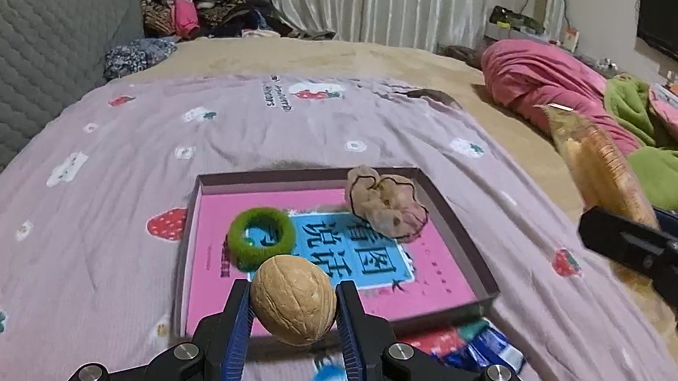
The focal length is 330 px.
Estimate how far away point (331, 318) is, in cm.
10.7
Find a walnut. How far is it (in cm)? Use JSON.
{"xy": [293, 306], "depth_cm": 10.1}
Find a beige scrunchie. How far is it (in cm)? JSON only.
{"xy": [387, 202], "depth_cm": 37.5}
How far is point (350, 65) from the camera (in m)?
1.043
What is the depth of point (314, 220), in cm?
38.6
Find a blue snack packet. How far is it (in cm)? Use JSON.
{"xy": [488, 350], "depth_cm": 22.6}
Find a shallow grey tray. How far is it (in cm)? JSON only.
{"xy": [463, 239], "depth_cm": 34.1}
